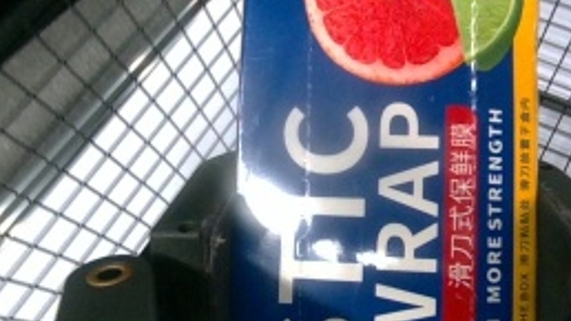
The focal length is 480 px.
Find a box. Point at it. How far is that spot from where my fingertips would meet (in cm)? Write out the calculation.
Where the fingertips would meet: pixel (362, 202), depth ≈ 11.2 cm
Box: pixel (381, 271), depth ≈ 6.9 cm
Ahead = object depth − fingertip depth = 6.9 − 11.2 = -4.3 cm
Right of the fingertips ≈ -0.1 cm
Down from the fingertips ≈ 0.7 cm
Distance = √(ahead² + right² + down²) = √((-4.3)² + (-0.1)² + 0.7²) = 4.4 cm
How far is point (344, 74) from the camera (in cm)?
7.3
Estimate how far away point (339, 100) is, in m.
0.073
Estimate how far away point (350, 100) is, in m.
0.072
